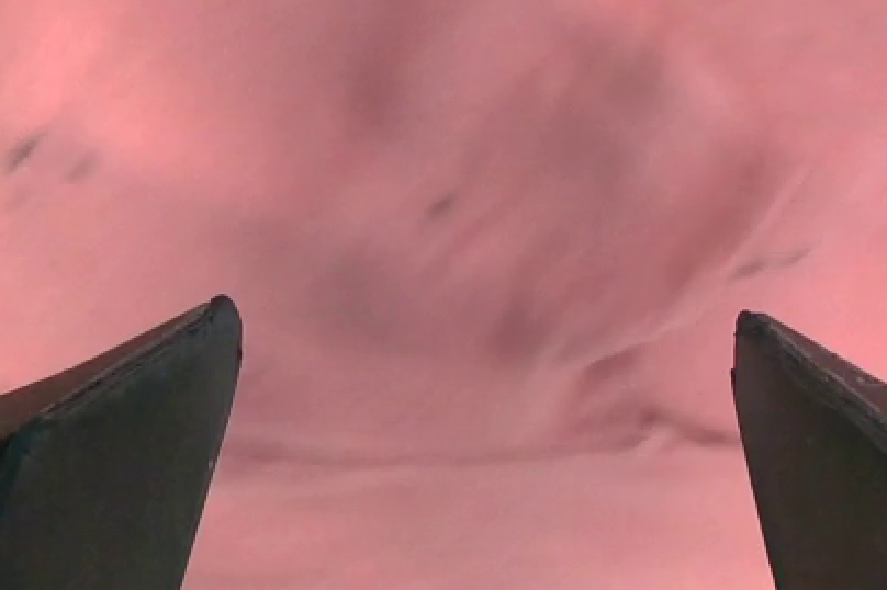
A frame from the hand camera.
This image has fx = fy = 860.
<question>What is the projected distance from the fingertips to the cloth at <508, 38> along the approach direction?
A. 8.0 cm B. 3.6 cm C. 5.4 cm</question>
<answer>A.</answer>
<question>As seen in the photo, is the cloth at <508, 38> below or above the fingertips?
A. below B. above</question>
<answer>B.</answer>
